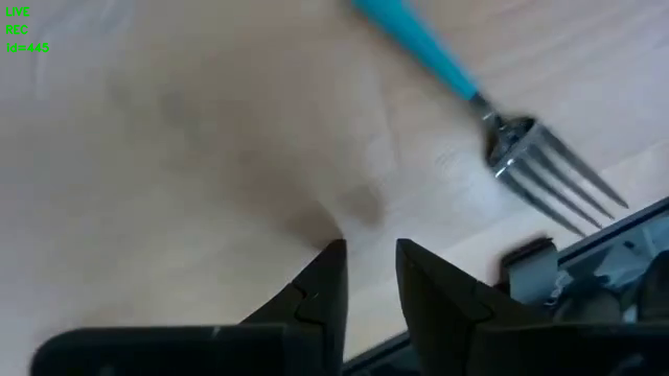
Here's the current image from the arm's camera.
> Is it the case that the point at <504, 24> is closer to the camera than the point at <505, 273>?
yep
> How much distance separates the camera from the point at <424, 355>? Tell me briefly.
The depth of the point at <424, 355> is 8.2 cm.
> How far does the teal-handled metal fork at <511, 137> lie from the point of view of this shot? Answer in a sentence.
By my estimate, the teal-handled metal fork at <511, 137> is 11.2 cm from the camera.
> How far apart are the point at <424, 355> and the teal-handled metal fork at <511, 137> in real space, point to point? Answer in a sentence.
The direct distance between the point at <424, 355> and the teal-handled metal fork at <511, 137> works out to 7.5 cm.
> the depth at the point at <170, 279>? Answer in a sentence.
From the viewpoint of this photo, the point at <170, 279> is 10.5 cm away.
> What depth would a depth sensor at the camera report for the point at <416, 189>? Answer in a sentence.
The picture puts the point at <416, 189> at a depth of 11.7 cm.
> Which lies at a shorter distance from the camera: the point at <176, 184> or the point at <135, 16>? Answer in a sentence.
Looking at the point at <176, 184> and the point at <135, 16>, what sits nearer the lens is the point at <135, 16>.
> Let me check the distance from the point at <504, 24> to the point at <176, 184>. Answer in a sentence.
The estimated distance from the point at <176, 184> to the point at <504, 24> is 9.8 cm.
